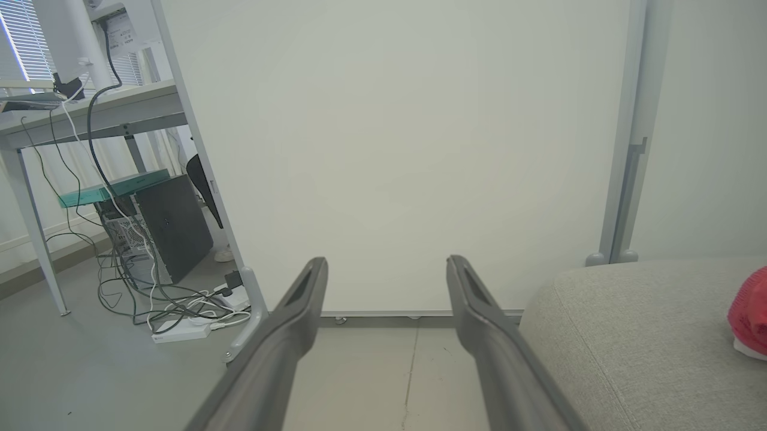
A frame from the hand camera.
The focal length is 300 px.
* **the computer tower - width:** 0.47 m
